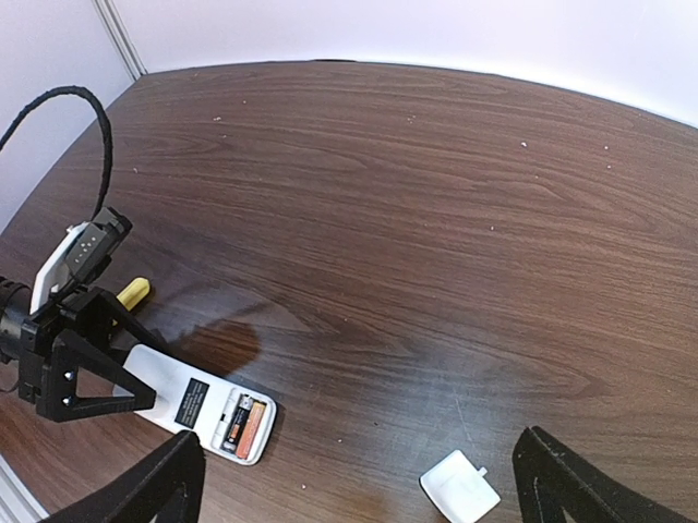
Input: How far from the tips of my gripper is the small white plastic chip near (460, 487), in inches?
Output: 6.4 inches
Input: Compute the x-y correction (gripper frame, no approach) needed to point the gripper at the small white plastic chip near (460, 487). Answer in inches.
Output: 2.7 inches right and 5.2 inches down
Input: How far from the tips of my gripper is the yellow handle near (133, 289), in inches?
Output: 12.3 inches
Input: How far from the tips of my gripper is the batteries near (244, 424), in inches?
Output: 6.9 inches
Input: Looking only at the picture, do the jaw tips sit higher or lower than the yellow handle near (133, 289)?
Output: lower
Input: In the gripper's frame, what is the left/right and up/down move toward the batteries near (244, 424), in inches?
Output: 3.1 inches left and 4.5 inches down
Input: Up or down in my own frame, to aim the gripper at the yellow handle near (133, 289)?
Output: down
